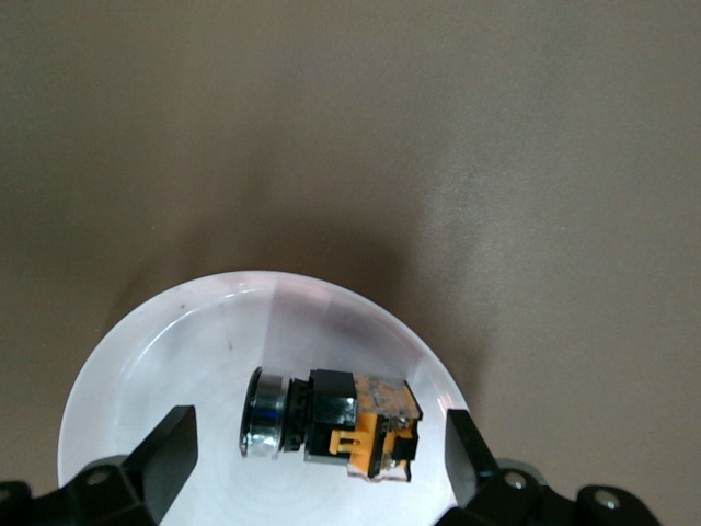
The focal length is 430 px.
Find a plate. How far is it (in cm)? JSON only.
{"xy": [191, 345], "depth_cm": 19.3}
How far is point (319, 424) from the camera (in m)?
0.16
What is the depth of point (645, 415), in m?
0.19
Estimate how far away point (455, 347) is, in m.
0.19
